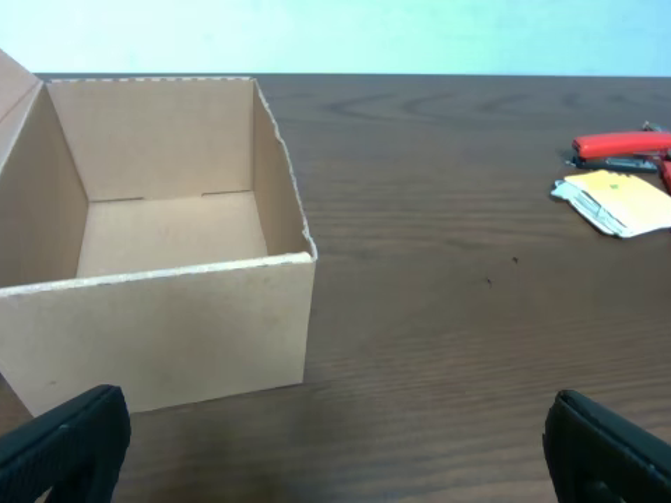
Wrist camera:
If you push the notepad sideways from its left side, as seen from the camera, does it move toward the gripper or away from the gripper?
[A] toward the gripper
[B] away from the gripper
[B]
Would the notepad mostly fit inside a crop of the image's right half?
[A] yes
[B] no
[A]
